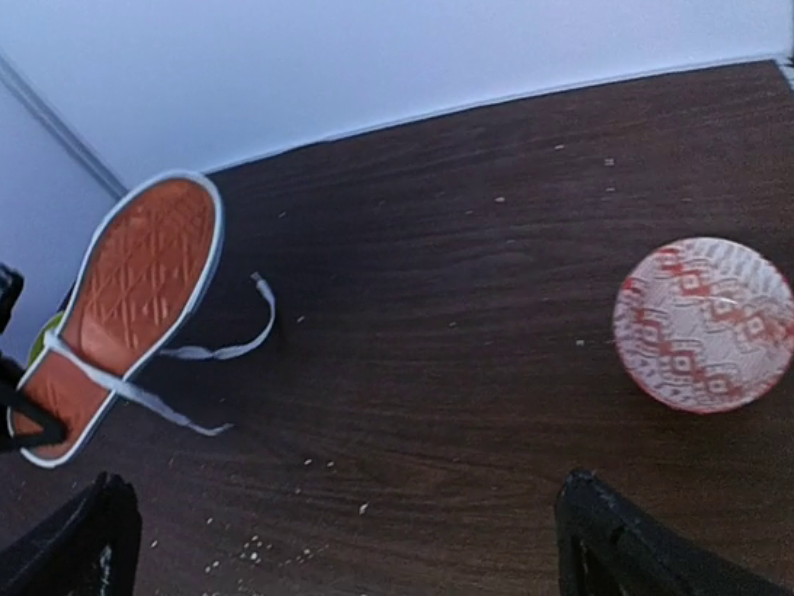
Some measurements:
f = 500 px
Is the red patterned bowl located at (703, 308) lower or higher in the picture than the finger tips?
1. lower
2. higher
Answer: 2. higher
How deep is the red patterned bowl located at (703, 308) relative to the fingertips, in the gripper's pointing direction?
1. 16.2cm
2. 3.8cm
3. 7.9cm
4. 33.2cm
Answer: 1. 16.2cm
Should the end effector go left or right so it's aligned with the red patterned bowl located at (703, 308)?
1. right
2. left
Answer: 1. right
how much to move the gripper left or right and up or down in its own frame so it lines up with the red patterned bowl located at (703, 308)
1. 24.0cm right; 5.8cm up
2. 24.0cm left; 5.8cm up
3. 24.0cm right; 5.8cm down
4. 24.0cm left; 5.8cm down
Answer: 3. 24.0cm right; 5.8cm down
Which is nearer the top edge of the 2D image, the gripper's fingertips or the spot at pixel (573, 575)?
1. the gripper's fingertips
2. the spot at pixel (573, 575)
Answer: 1. the gripper's fingertips
